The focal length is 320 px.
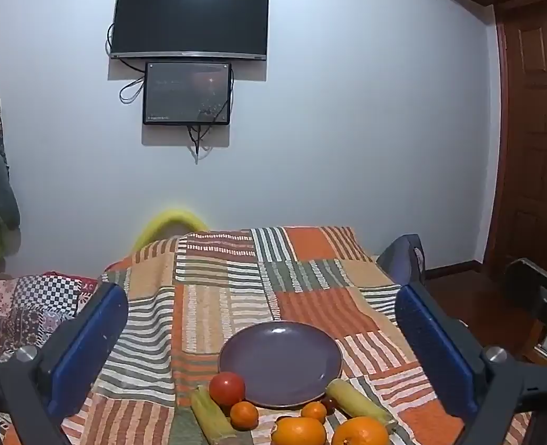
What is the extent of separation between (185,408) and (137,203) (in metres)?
1.25

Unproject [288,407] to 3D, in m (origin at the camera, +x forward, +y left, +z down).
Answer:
(0.399, -0.022, 0.260)

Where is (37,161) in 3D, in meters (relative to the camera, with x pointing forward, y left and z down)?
(1.260, 1.160, -0.272)

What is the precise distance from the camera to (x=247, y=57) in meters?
1.33

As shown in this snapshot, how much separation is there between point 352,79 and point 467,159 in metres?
1.04

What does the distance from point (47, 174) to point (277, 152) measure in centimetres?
116.9

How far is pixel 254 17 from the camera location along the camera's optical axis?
4.209 feet

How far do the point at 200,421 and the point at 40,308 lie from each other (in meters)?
0.72

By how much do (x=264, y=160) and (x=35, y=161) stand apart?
116.3cm

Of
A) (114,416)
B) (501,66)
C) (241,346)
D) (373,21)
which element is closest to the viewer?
(114,416)

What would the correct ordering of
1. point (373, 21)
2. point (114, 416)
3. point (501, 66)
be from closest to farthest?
point (114, 416), point (373, 21), point (501, 66)

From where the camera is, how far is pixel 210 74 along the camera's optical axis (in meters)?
1.30

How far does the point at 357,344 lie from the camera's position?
0.54 metres

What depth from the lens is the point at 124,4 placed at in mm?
1108

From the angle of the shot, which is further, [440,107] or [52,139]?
[440,107]

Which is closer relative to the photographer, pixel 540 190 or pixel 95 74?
pixel 95 74

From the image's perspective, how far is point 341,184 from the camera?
1.69 m

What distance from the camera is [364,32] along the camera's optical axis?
149.5 centimetres

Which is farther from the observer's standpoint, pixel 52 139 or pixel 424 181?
pixel 424 181

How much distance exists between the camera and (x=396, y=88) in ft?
5.34

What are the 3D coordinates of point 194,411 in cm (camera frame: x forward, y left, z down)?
(36.5, 10.0, 25.1)

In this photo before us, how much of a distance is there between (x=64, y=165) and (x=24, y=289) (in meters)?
0.76

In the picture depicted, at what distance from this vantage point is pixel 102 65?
1.23 m
